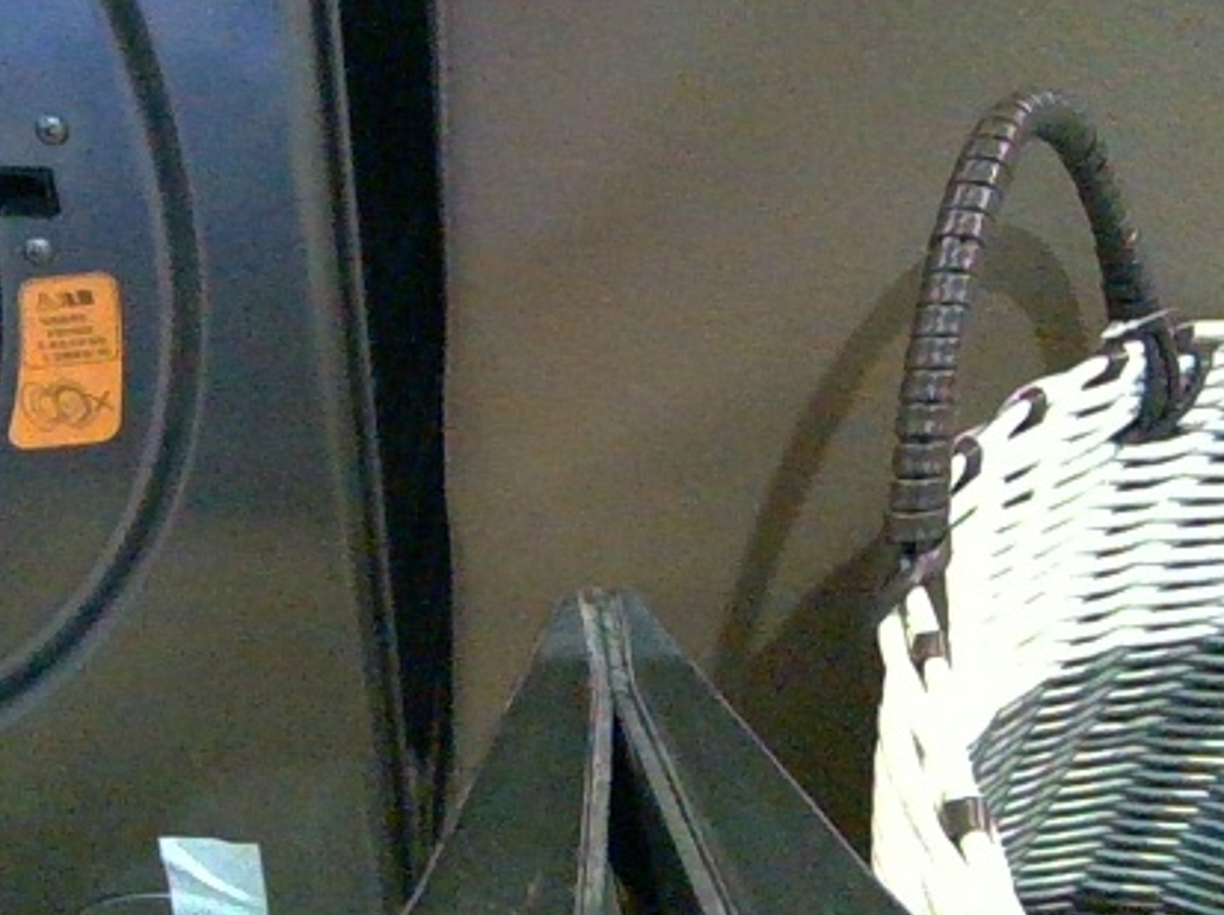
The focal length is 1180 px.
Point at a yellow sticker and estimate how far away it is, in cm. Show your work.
Position in the image: (69, 398)
Edge pixels: (22, 361), (122, 361)
Size in the image = 122 - 22 = 100 px
Physical size ≈ 3.3 cm
Depth = focal length × physical size / size in the image = 1180 × 3.3 / 100 = 38.9 cm
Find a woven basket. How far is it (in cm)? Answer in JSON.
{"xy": [1151, 626], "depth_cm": 39.1}
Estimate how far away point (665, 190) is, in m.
0.34
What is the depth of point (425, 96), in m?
0.35
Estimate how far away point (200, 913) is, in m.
0.50
